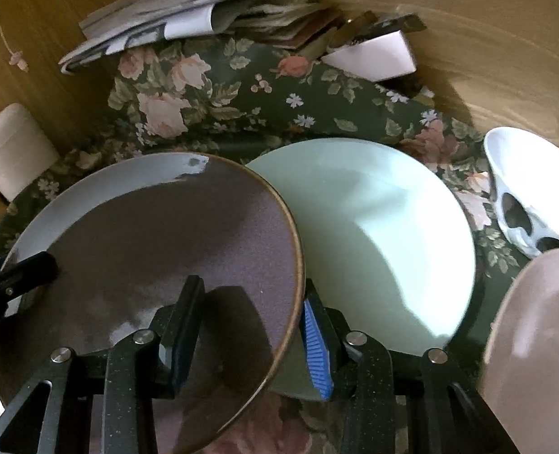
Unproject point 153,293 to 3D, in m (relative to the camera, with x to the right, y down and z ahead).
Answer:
(-0.061, 0.033, 0.125)

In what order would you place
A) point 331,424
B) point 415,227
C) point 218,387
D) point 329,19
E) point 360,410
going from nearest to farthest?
point 360,410
point 218,387
point 331,424
point 415,227
point 329,19

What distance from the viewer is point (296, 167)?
0.211 m

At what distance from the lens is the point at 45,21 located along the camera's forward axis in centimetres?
16.2

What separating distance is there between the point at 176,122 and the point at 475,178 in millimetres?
268

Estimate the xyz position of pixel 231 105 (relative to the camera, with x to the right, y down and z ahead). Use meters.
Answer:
(-0.034, -0.091, 0.193)

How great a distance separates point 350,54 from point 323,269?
0.153 meters

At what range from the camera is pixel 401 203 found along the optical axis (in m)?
0.182

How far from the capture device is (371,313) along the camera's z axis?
14.5 centimetres

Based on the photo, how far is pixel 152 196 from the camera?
0.529 feet

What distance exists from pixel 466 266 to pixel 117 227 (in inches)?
8.22

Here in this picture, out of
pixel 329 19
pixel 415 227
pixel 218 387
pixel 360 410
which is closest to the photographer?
pixel 360 410

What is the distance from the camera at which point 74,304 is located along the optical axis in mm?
124

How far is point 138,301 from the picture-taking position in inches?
4.84

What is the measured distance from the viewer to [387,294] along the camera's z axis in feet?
0.490

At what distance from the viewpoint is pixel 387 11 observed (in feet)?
0.598

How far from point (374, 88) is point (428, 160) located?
8.5cm

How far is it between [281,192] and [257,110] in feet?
0.208

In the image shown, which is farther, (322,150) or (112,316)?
(322,150)

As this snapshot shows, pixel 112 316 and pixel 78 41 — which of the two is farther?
pixel 78 41

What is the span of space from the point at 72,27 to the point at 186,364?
372mm

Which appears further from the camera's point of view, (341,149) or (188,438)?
(341,149)

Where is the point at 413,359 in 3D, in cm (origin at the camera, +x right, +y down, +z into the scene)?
(4.2, 4.1, 7.2)
